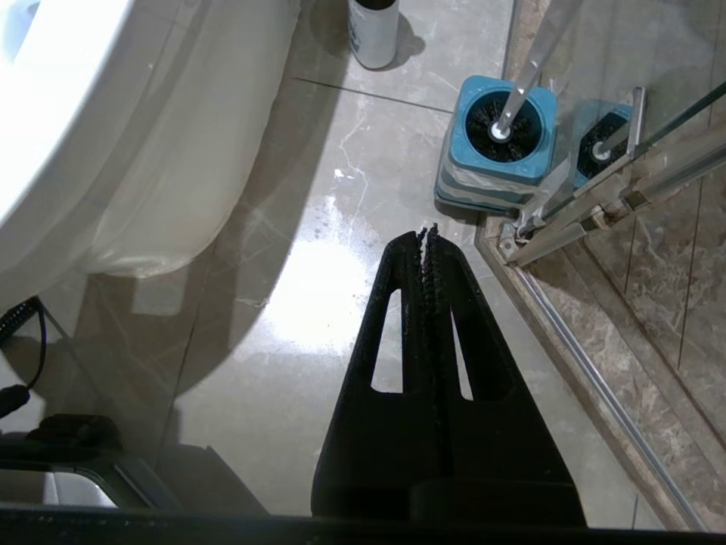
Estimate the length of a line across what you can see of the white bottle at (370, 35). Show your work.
Real size ≈ 5.9 cm
Opposite edges: (349, 35), (397, 35)
Size in the image = 397 − 349 = 48 px
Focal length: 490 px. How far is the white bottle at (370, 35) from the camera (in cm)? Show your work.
Depth = focal length × real size / size in the image = 490 × 5.9 / 48 = 60.2 cm
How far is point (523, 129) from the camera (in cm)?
48.6
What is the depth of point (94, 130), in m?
0.262
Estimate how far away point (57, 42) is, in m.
0.252
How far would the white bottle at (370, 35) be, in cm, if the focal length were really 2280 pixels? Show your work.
Depth = focal length × real size / size in the image = 2280 × 5.9 / 48 = 280.2 cm
